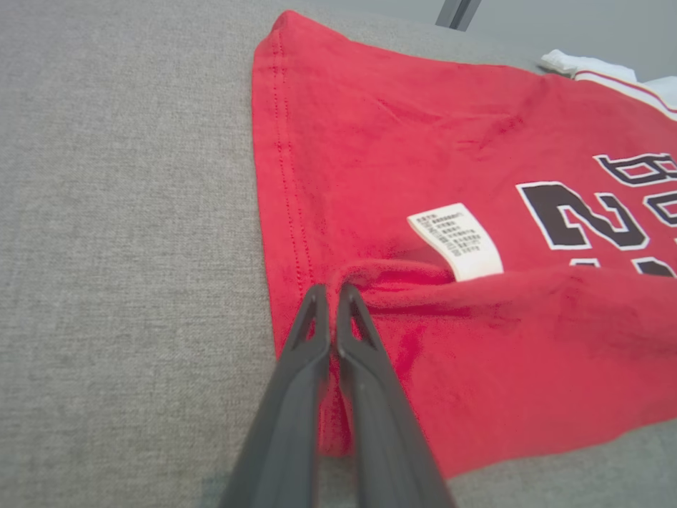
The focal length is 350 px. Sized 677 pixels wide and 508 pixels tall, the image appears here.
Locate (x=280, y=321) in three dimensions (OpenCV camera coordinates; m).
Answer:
(-0.021, 0.025, 0.130)

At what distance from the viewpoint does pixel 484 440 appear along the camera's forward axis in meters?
0.123

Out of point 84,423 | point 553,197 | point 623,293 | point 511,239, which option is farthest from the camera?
point 553,197

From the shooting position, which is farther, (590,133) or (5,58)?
(590,133)

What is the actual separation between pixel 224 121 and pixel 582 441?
0.715 feet

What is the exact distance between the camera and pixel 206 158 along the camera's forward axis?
6.50 inches

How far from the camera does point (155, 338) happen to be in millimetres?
120

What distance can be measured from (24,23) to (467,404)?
1.016 feet

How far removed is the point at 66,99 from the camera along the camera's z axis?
0.555 feet

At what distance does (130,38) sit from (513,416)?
11.01 inches

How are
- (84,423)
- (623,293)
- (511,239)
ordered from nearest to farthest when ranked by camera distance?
(84,423)
(623,293)
(511,239)

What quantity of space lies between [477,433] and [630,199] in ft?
0.619

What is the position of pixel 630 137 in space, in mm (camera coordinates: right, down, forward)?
(210, -84, 247)

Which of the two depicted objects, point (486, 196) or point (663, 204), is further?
point (663, 204)

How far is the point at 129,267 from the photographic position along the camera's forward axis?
131mm

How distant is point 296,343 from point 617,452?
154mm

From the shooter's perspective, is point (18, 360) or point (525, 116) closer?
point (18, 360)

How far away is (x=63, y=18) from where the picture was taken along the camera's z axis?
0.687 feet

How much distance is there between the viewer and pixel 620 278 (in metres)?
0.149

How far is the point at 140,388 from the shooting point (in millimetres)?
112

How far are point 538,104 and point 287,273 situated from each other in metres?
0.217

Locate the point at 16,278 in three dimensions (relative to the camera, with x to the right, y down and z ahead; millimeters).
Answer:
(-114, 9, 121)

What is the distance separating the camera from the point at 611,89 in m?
0.275
